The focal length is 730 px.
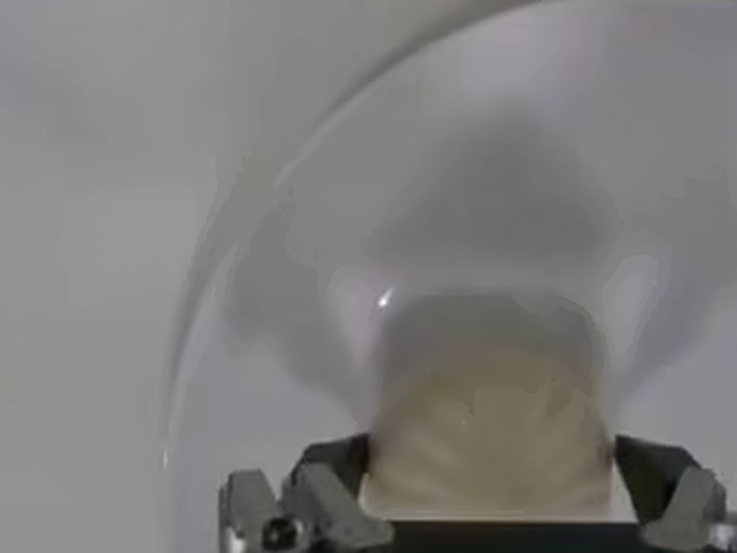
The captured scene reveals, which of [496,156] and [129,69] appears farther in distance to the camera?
[129,69]

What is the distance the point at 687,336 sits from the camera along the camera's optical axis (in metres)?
0.239

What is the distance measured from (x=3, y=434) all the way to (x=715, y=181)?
0.255m

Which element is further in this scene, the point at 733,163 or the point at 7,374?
the point at 7,374

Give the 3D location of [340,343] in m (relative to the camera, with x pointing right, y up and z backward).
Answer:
(-0.008, -0.022, -0.243)

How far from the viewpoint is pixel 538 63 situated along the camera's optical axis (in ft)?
0.720

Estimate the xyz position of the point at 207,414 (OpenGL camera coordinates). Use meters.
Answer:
(-0.051, -0.044, -0.242)

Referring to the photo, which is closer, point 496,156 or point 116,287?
point 496,156

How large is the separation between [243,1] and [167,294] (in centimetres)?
10.3

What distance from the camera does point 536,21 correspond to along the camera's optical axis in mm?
215

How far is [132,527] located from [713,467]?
0.659 ft

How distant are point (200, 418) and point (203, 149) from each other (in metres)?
0.090

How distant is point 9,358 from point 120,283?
0.149ft

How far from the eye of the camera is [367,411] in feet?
0.812

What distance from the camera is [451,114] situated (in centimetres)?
22.5

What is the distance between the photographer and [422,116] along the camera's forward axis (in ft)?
0.735

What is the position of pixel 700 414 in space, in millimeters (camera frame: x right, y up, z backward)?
(115, -48, -238)

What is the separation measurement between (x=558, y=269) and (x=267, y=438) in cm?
11.2

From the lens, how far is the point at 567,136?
0.754 feet

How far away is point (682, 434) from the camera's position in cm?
23.9

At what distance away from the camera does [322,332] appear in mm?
242
